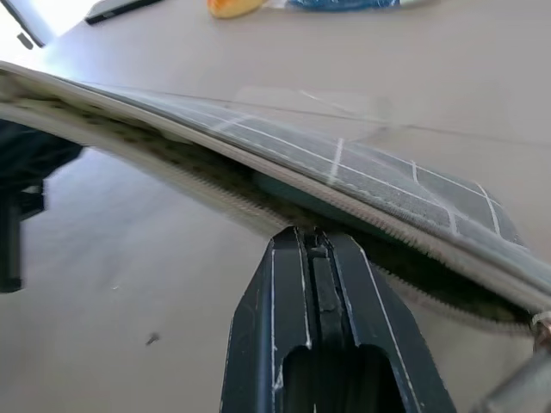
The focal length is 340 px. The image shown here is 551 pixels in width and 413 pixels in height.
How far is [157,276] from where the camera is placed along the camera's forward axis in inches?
8.95

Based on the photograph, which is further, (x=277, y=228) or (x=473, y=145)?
(x=473, y=145)

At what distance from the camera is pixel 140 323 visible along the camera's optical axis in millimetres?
209

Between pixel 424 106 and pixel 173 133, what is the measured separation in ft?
0.744

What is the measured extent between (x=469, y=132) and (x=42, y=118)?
0.244 metres

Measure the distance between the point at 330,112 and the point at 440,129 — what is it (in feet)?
0.286

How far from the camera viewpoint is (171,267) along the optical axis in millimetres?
228

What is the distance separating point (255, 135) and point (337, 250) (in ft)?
0.143

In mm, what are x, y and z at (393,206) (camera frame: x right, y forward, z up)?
(31, 86, 0)

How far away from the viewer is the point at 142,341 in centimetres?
20.1

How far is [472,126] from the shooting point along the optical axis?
0.233 m

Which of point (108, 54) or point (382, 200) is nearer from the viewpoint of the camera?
point (382, 200)

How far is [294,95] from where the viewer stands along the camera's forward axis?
1.025 ft

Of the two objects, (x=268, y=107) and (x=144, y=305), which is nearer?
(x=144, y=305)

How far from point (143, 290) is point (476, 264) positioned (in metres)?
0.201

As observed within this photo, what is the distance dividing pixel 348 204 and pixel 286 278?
0.027 meters

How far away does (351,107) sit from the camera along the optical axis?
0.920ft

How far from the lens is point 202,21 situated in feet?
1.556

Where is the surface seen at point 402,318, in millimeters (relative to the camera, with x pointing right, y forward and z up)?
(24, 61, -20)

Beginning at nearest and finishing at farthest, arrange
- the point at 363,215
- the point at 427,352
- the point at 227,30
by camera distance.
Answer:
1. the point at 427,352
2. the point at 363,215
3. the point at 227,30

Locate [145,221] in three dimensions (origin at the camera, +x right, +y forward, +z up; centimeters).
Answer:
(-9.8, 26.3, -1.2)

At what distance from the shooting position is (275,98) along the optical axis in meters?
0.317

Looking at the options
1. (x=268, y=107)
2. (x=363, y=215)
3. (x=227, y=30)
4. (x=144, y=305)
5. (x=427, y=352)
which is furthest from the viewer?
(x=227, y=30)
